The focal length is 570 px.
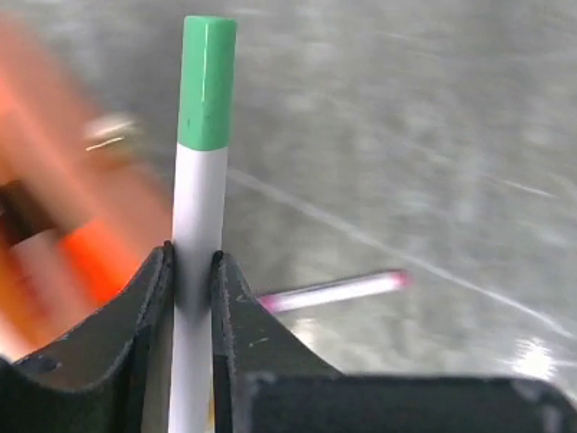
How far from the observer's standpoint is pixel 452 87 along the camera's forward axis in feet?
1.35

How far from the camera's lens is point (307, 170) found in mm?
424

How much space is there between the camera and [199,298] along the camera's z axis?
0.483 feet

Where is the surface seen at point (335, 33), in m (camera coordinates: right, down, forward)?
(0.035, -0.137, 0.425)

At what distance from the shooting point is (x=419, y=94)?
0.41m

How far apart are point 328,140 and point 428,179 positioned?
2.97 inches

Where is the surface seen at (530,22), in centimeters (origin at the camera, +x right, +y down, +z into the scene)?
(16.7, -13.6, 40.7)

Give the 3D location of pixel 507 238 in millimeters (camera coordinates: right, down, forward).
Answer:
(147, 14, 403)

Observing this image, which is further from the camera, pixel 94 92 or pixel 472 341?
pixel 94 92

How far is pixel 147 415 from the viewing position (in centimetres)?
8.6

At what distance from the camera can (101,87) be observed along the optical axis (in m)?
0.45

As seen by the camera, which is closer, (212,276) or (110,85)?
(212,276)

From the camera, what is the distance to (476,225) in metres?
0.41

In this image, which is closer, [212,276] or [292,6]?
[212,276]

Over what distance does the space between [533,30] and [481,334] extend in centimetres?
21.3

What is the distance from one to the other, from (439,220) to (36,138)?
0.30 m

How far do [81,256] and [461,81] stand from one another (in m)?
0.29

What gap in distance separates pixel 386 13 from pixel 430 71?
0.178ft

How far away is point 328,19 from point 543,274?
0.23 metres

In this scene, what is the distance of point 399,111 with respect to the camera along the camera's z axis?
41.7 cm

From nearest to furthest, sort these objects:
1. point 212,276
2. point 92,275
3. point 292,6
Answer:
1. point 212,276
2. point 92,275
3. point 292,6

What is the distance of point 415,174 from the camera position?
0.41 m

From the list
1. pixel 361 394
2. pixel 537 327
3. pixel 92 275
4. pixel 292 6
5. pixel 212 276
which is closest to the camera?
pixel 361 394
